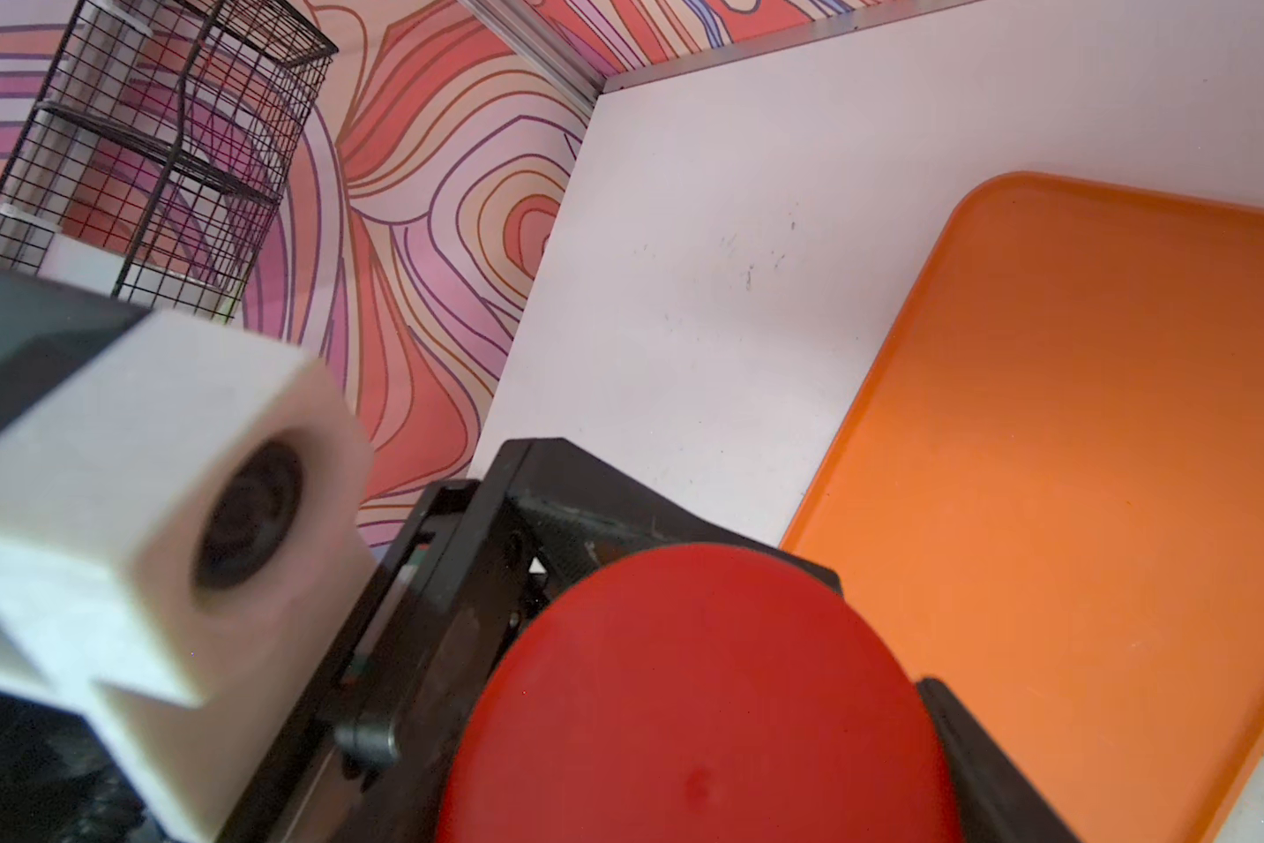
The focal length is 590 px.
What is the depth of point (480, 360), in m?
0.73
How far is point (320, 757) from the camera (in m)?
0.11
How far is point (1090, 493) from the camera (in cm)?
29.9
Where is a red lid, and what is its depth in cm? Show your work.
Pixel: (619, 804)
Opposite edges: (468, 726), (931, 726)
Apparent size = 931 − 468 = 463 px
Actual size ≈ 5.5 cm
Depth = focal length × actual size / apparent size = 590 × 5.5 / 463 = 7.0 cm
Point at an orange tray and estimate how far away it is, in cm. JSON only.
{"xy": [1154, 403], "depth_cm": 29.4}
